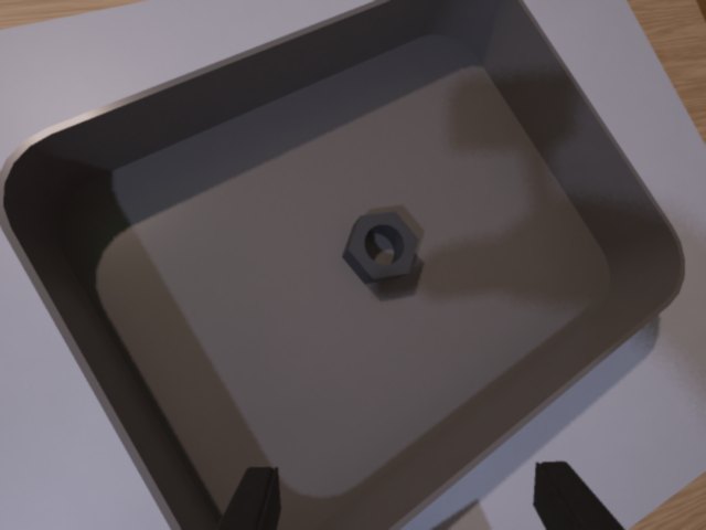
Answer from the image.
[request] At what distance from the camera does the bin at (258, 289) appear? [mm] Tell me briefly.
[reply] Its depth is about 257 mm.
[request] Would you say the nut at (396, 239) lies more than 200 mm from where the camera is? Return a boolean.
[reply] True
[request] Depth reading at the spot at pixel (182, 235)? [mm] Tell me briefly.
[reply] Depth: 254 mm.
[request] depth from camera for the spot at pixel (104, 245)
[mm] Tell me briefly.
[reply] About 244 mm.
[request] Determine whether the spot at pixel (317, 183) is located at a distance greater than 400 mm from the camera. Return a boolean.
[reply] False
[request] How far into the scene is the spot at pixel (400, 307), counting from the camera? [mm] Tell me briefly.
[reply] It's roughly 274 mm from the lens.
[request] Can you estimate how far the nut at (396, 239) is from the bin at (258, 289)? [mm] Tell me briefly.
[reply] Just about 89 mm.
